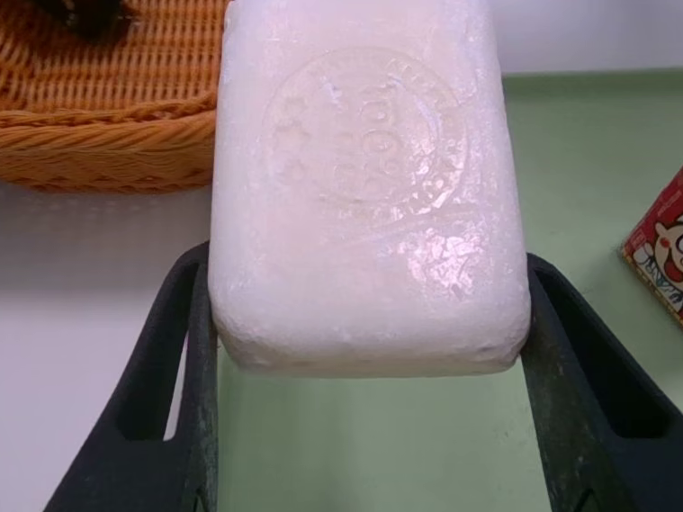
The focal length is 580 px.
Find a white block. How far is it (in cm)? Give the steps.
Pixel: (369, 266)
Edge pixels: (214, 177), (514, 173)
Apparent size = sqrt((514 - 214)**2 + (177 - 173)**2) = 300 px
True size ~ 6.0 cm
Depth = focal length * true size / apparent size = 580 * 6.0 / 300 = 11.6 cm
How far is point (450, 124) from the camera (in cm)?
11.7
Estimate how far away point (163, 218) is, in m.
0.289
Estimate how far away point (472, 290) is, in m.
0.107
